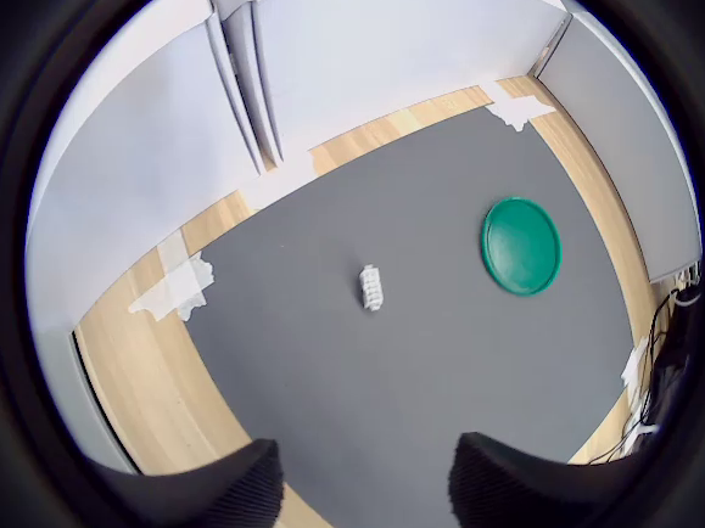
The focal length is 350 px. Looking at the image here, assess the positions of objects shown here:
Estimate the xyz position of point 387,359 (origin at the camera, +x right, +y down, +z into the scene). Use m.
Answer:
(0.025, 0.069, 0.244)

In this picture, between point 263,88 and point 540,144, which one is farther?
point 540,144

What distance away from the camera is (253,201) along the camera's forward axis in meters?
0.268

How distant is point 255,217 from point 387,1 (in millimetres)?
201

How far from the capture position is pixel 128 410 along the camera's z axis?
21.9cm

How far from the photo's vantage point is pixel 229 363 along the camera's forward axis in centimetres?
23.9

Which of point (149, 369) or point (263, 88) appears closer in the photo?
point (263, 88)

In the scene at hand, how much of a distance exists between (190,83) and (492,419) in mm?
315

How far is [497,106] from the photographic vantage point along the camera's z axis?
0.299 m

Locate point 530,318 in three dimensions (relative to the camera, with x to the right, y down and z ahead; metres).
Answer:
(0.149, 0.046, 0.252)

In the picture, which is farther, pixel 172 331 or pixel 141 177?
pixel 172 331

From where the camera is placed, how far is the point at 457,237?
26.5 cm

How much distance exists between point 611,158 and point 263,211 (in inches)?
16.00

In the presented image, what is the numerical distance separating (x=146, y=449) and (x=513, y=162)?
0.478 meters

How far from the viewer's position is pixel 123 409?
21.8cm

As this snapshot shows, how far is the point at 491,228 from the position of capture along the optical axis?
264 millimetres

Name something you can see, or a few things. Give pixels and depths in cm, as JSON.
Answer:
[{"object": "green lid", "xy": [521, 245], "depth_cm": 26.3}, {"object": "white terminal", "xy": [371, 287], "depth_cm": 23.4}]

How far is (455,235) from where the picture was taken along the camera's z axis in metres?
0.265
